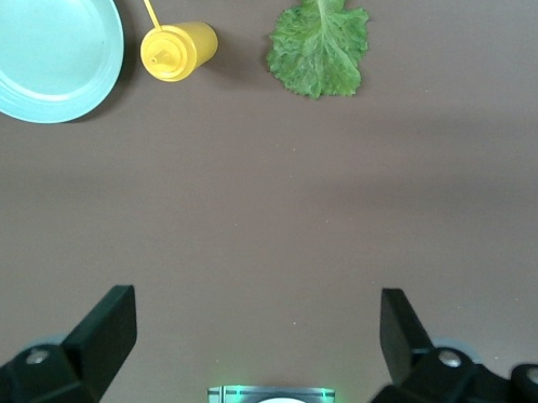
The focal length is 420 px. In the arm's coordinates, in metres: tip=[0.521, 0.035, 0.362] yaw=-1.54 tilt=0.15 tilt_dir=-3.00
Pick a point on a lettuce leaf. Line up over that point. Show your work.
Lettuce leaf: at (320, 36)
Spot straight below the gripper: (272, 115)
Error right in the image ≈ 0.055 m
Error up in the image ≈ 0.094 m
Image right, in the arm's axes = (cos(yaw), sin(yaw)) = (cos(-1.54), sin(-1.54)) = (0.031, -1.000)
Image up, in the arm's axes = (-sin(yaw), cos(yaw)) = (1.000, 0.031)
Move = error right × image right + error up × image up = 0.055 × (0.031, -1.000) + 0.094 × (1.000, 0.031) = (0.096, -0.052) m
Goal = tip + move = (0.521, 0.035) + (0.096, -0.052) = (0.617, -0.017) m
Length of the move = √(0.096² + (-0.052)²) = 0.109 m
Lined up to begin with (within 0.02 m)? 0.109 ≥ 0.02, so no
